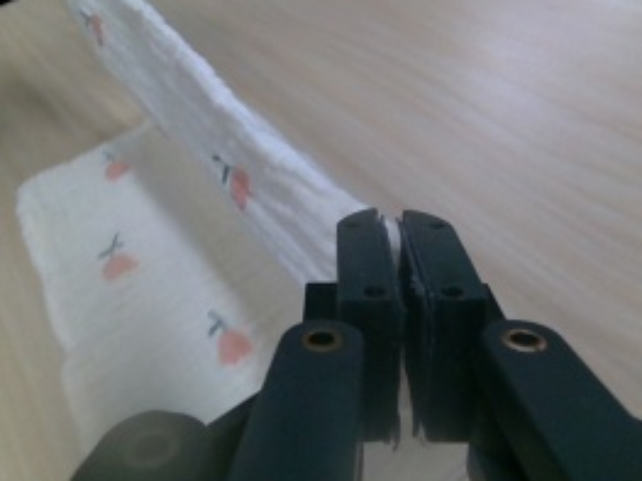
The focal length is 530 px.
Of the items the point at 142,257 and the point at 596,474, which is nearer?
the point at 596,474

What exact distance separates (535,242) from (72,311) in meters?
0.215

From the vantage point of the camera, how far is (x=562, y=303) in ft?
0.697

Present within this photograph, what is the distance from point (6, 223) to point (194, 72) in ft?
0.568

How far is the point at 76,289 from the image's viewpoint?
10.29 inches

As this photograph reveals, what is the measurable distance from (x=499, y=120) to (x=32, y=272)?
0.848ft

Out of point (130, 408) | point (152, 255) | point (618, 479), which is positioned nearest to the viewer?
point (618, 479)

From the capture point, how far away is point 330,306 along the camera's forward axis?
3.33 inches

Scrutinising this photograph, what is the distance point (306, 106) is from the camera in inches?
12.85

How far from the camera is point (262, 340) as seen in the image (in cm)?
22.5

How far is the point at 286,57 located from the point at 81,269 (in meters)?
0.197

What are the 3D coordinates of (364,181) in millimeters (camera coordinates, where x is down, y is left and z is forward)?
(-31, -23, 276)

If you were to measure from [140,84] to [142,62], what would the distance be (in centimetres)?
1.1

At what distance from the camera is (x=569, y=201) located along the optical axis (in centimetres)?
24.5

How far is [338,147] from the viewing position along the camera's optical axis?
296 mm

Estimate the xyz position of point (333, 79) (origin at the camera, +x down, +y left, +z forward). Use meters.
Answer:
(-0.104, -0.008, 0.340)

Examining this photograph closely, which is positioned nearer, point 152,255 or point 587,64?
point 152,255

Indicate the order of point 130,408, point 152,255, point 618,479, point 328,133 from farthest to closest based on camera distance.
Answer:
point 328,133
point 152,255
point 130,408
point 618,479

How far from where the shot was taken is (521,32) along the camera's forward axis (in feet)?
1.114

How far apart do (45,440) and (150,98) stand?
0.474ft

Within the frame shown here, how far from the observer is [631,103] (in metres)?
0.280

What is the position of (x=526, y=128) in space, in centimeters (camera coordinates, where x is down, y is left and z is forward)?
(-6.1, -11.2, 28.2)

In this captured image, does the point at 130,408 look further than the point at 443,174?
No
